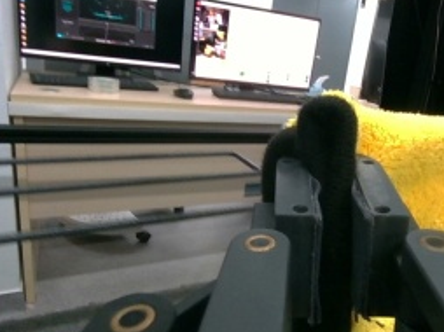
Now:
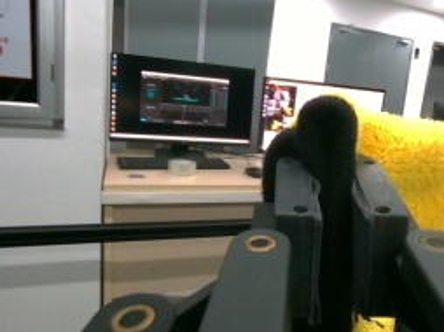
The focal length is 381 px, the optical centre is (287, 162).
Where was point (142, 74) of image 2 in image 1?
out of view
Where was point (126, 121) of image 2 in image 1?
[39, 36]
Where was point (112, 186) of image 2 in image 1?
[21, 96]
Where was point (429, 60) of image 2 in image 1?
[375, 10]
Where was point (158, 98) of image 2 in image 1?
[75, 12]
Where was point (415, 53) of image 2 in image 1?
[361, 1]
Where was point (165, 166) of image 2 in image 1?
[84, 84]
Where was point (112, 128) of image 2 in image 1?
[23, 42]
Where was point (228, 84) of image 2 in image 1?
[155, 3]
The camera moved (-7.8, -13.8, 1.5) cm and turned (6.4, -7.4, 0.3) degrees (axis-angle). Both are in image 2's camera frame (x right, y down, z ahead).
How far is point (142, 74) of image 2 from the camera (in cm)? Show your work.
Same point in image 1: out of view, so can't triangulate
Depth by eye ≈ 155.1 cm
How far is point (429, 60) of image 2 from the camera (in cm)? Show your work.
Same point in image 1: (375, 10)
Lens distortion: small
Without the rotation = (375, 10) rotated by (-6.4, 7.4, -0.3) degrees = (424, 52)
Parallax in y = 52 − 60 = -8 px, too small to triangulate
Depth by eye ≈ 560.2 cm
